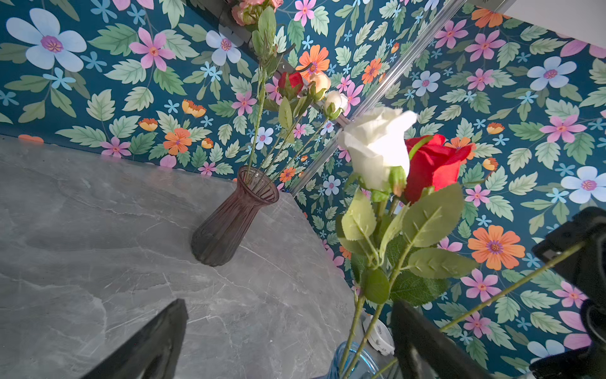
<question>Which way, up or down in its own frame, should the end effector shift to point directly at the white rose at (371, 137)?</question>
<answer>up</answer>
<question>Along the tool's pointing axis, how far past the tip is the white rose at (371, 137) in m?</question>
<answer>0.086 m</answer>
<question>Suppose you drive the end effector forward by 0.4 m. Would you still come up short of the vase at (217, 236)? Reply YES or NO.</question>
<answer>NO</answer>
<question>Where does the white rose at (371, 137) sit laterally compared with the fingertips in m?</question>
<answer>0.055 m to the right</answer>
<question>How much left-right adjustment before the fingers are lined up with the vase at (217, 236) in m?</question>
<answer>0.159 m to the left</answer>
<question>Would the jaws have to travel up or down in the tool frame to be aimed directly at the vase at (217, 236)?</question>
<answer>down</answer>
